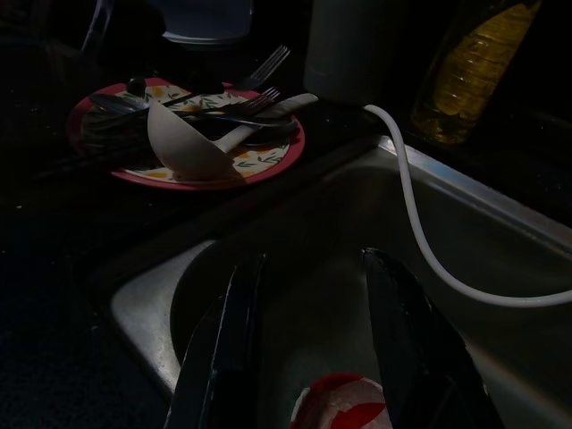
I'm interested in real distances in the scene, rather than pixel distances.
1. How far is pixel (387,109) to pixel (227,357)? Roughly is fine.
47 centimetres.
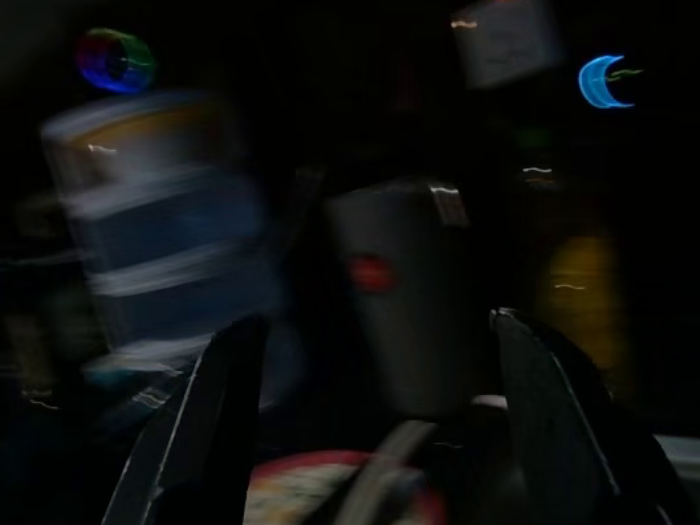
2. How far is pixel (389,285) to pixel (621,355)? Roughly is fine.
22 centimetres.
